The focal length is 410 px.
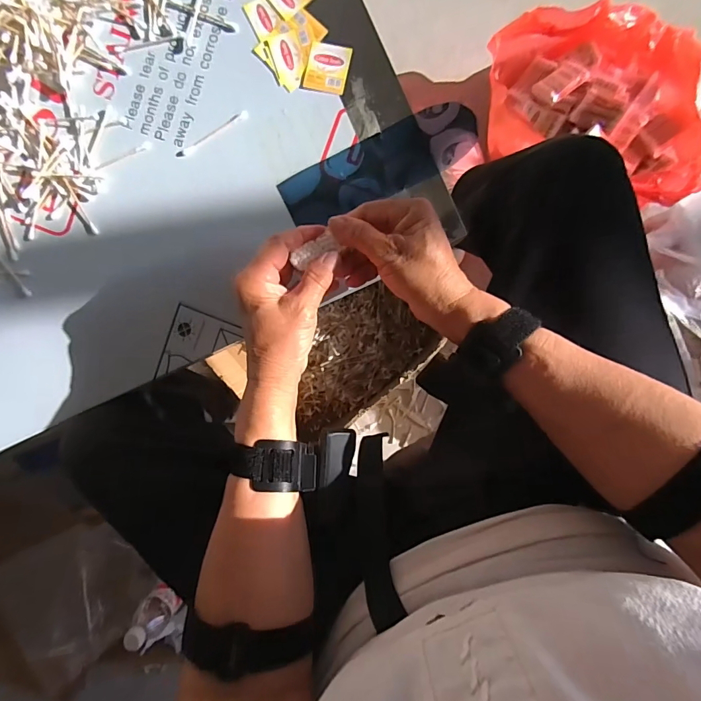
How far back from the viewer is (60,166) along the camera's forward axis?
392 millimetres

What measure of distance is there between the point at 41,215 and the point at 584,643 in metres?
0.531

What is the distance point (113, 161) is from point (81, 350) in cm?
19.7

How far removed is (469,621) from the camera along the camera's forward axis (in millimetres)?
180

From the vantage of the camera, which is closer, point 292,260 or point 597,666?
point 597,666

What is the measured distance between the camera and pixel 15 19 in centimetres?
36.2

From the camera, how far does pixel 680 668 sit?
0.462ft

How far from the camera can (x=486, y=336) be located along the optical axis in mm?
275

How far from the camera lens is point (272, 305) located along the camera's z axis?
294 millimetres

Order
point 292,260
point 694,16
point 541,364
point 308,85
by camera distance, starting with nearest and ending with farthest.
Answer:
1. point 541,364
2. point 292,260
3. point 308,85
4. point 694,16

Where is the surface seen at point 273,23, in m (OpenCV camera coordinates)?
(-0.075, -0.317, 0.382)

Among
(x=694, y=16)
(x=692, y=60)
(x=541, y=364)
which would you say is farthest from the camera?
(x=694, y=16)

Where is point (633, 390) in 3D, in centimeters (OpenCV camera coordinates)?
(16.4, 2.3, 24.7)

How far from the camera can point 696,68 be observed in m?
0.632

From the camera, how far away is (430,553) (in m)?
0.288

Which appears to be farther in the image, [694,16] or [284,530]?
[694,16]

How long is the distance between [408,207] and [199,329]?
241 mm

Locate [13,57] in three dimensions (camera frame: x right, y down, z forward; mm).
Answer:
(-330, -286, 373)

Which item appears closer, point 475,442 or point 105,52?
point 475,442

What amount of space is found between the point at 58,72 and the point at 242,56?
18.6cm

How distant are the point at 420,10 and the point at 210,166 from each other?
0.773 m

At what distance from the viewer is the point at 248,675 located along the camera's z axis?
242mm

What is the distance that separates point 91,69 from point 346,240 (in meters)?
0.337
